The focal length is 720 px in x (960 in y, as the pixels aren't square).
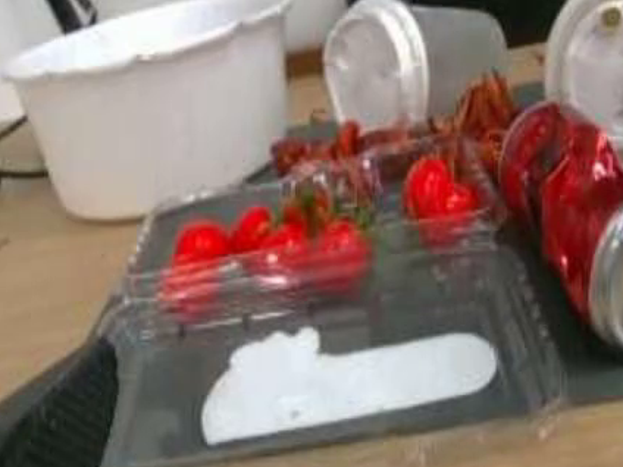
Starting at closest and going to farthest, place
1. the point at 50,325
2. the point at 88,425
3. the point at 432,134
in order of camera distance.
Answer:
the point at 88,425 < the point at 50,325 < the point at 432,134

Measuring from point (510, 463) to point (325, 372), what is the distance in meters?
0.086

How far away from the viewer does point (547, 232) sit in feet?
0.989

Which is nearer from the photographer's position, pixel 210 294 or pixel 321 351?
pixel 321 351

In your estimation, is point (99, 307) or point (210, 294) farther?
point (99, 307)

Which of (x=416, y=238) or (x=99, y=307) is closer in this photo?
(x=416, y=238)

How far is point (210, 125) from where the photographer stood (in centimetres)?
49.8

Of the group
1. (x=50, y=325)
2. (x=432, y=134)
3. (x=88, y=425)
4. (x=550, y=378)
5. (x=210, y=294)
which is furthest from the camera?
(x=432, y=134)

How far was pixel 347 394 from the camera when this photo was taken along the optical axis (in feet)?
0.937

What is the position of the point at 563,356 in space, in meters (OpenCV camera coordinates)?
(0.102, 0.037, 0.282)

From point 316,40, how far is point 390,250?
480mm

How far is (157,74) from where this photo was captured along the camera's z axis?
47.0cm

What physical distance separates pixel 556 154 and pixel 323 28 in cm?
49.5

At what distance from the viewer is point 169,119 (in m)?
0.484

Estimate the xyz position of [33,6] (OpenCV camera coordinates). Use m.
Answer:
(-0.317, -0.195, 0.851)

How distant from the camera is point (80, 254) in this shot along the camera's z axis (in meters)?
0.484

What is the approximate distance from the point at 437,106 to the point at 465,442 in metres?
0.283

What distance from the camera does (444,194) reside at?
37.9cm

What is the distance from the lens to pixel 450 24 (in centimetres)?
52.8

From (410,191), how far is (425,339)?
10.0 centimetres

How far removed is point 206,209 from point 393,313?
208mm

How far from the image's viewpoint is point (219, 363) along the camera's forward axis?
1.038 ft

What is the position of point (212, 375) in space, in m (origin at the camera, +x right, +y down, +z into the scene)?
(-0.041, 0.047, 0.312)
